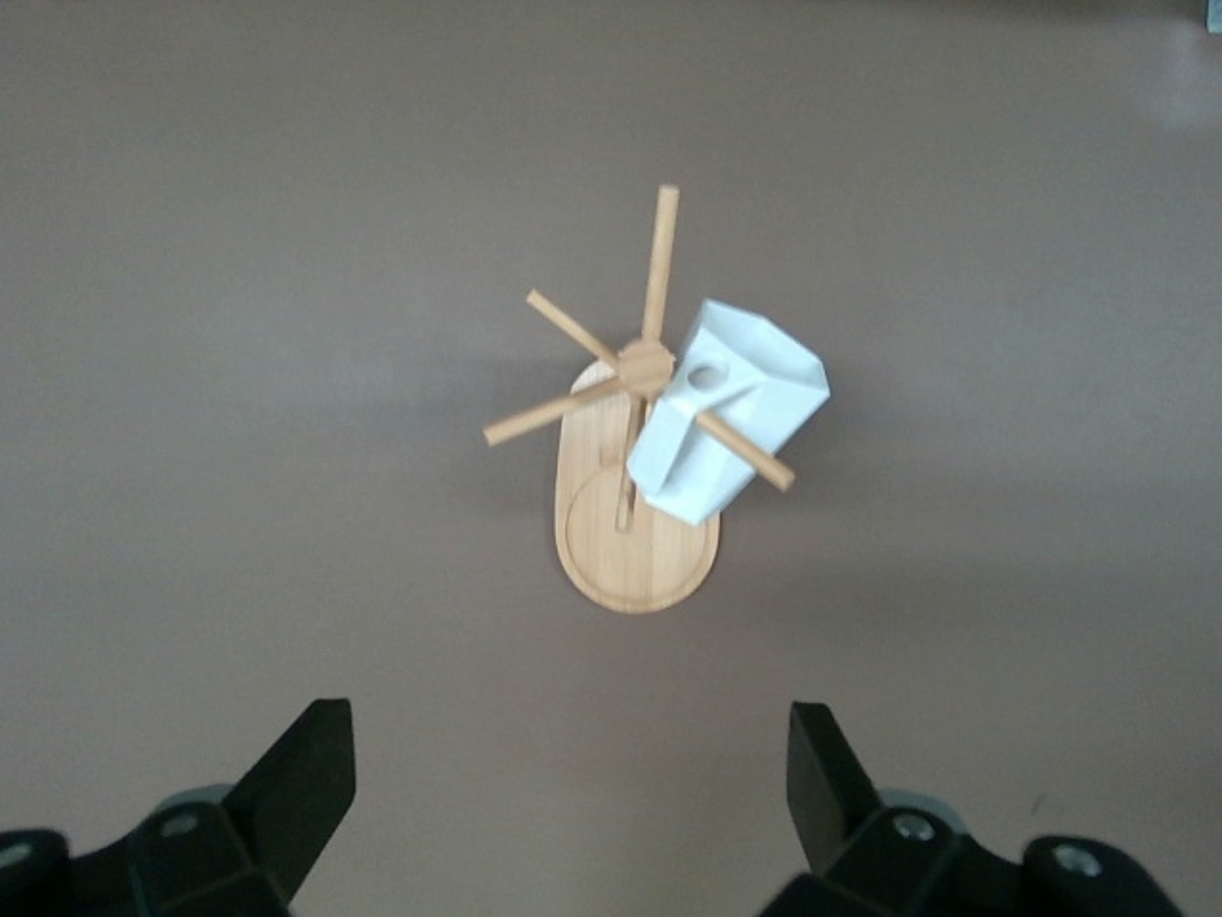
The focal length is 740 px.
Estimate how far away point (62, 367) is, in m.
0.633
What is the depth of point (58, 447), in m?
0.637
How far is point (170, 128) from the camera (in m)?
0.617
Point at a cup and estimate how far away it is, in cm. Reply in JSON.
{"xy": [743, 409], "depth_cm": 36.6}
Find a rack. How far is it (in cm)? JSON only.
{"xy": [640, 551], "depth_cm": 62.2}
